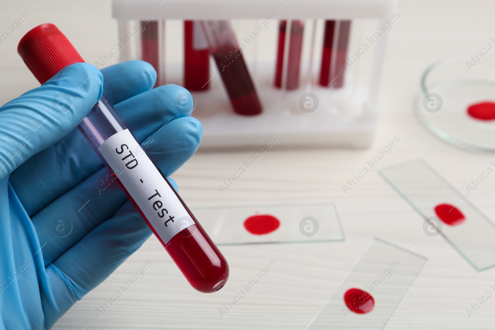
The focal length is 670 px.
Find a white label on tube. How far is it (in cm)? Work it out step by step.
Pixel: (145, 185)
Opposite edges: (111, 137), (178, 232)
Apparent size = √((178 - 111)² + (232 - 137)²) = 116 px
True size ≈ 3.9 cm
Depth = focal length · true size / apparent size = 670 · 3.9 / 116 = 22.5 cm
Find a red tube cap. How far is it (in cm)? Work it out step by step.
Pixel: (47, 51)
Opposite edges: (19, 41), (83, 62)
Apparent size = √((83 - 19)² + (62 - 41)²) = 67 px
True size ≈ 2.3 cm
Depth = focal length · true size / apparent size = 670 · 2.3 / 67 = 23.0 cm
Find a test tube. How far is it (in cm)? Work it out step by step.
Pixel: (132, 168)
Opposite edges: (31, 31), (219, 288)
Apparent size = √((219 - 31)² + (288 - 31)²) = 318 px
True size ≈ 10.6 cm
Depth = focal length · true size / apparent size = 670 · 10.6 / 318 = 22.3 cm
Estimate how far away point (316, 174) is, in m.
0.311
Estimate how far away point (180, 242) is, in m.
0.222
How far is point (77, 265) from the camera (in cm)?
23.7
